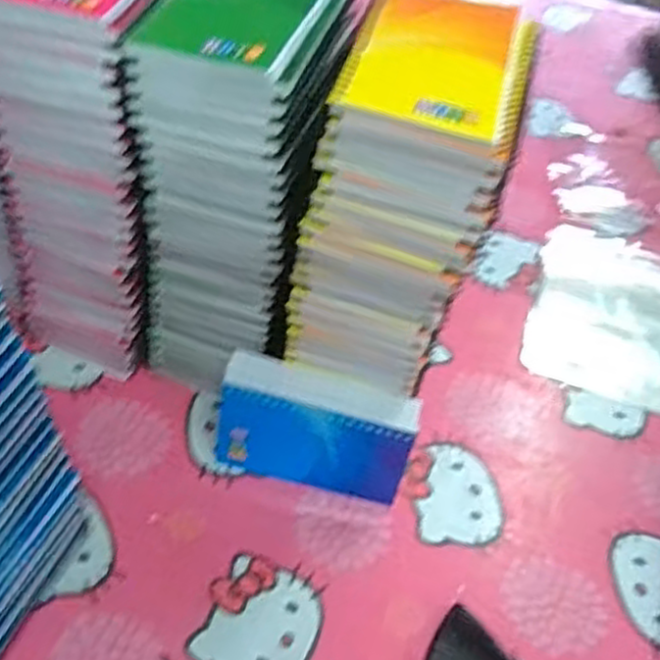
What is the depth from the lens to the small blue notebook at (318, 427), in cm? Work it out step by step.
Edge pixels: (218, 404), (410, 454)
Actual size parallel to the image plane ~ 13.6 cm
Size in pixels = sqrt((410 - 218)**2 + (454 - 404)**2) = 198 px
Focal length ~ 740 px
Depth = focal length * actual size / size in pixels = 740 * 13.6 / 198 = 50.8 cm
